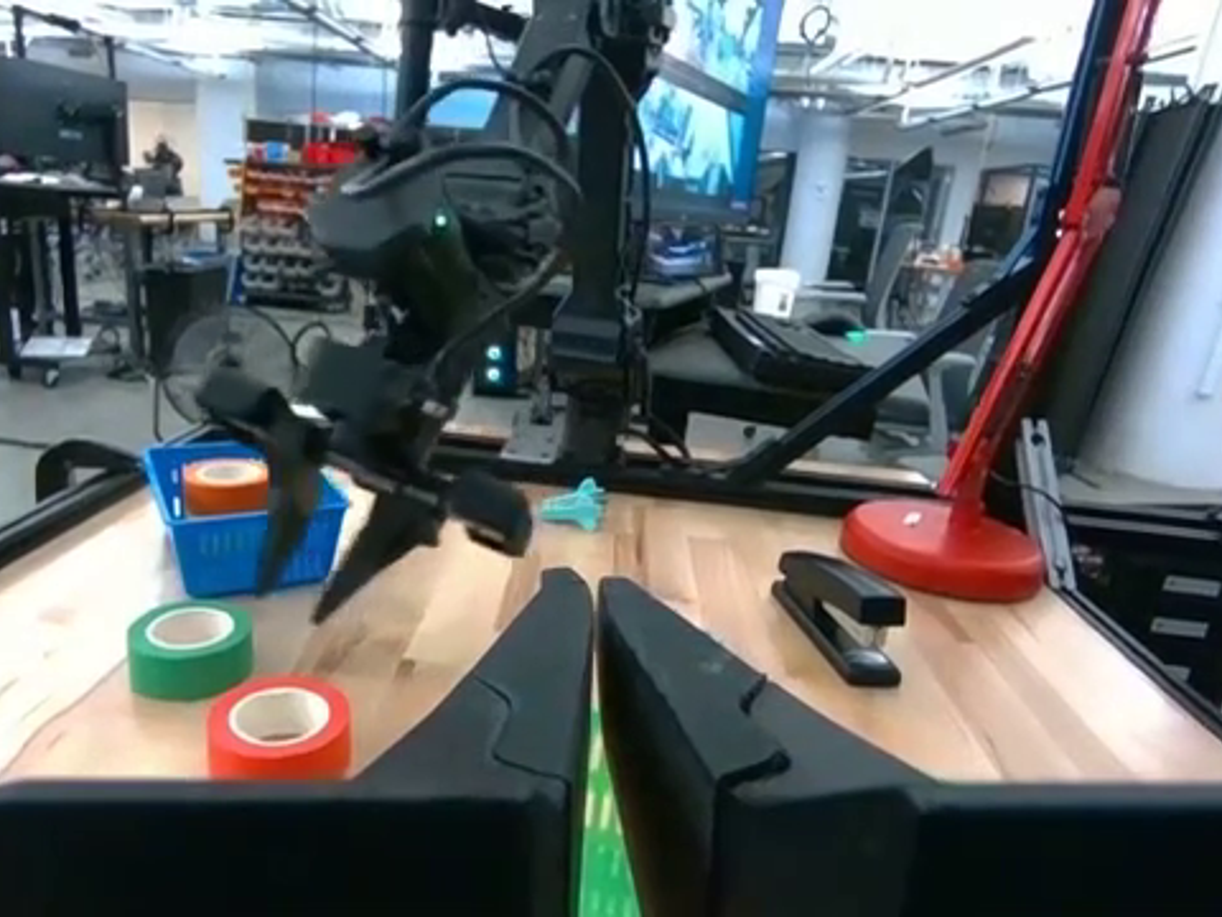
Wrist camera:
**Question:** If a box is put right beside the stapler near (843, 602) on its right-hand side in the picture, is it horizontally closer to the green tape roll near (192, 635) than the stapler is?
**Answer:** no

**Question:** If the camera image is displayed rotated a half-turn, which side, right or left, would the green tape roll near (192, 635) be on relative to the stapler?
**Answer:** right

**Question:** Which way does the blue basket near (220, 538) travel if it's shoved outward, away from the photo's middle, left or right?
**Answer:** left

